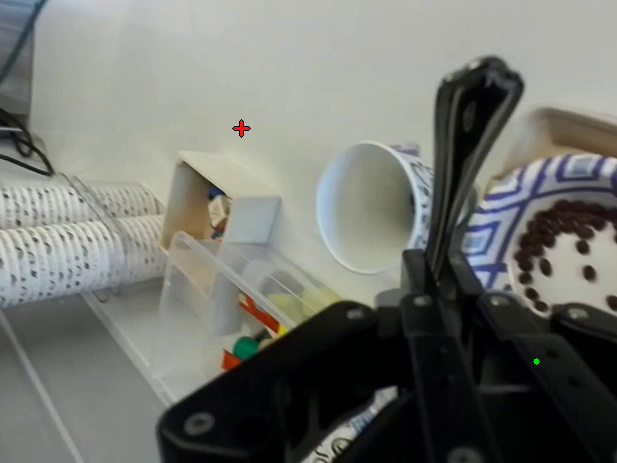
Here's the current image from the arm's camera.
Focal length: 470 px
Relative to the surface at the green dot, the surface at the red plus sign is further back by 49.8 centimeters.
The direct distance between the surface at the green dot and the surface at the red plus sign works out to 53.6 centimeters.
